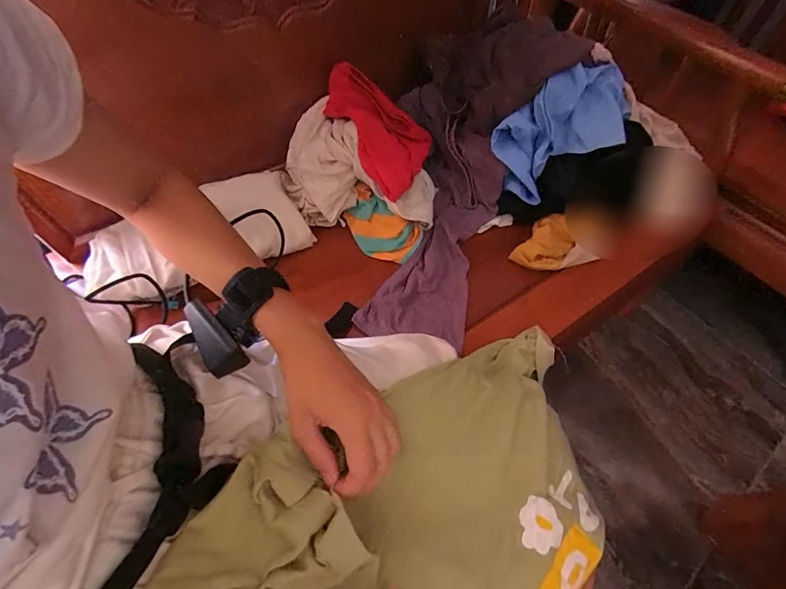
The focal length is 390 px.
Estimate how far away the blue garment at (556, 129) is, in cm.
62.4
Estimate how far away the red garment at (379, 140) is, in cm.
61.8
